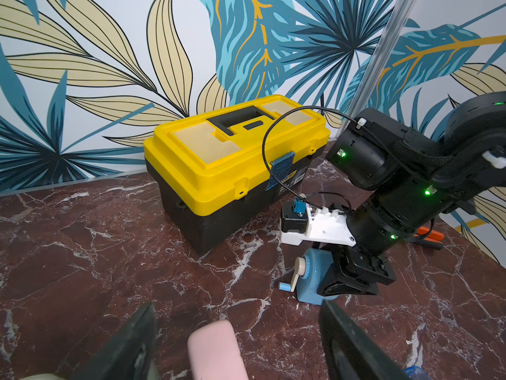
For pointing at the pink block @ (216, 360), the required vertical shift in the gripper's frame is down.
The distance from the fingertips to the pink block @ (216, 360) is 0.185 m.
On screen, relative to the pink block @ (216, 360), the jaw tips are higher.
